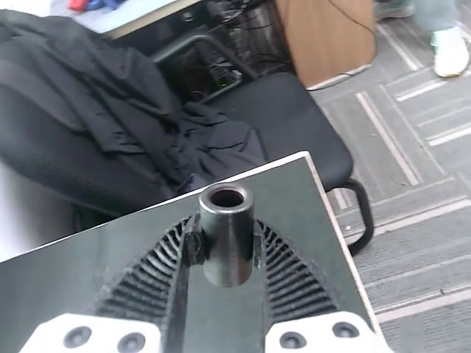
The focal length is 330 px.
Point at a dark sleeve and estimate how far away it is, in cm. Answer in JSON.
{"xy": [226, 229], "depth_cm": 12.0}
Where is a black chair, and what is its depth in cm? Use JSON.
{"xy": [68, 156], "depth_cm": 59.9}
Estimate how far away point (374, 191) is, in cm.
111.1
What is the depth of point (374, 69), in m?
1.41
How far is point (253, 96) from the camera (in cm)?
100.7
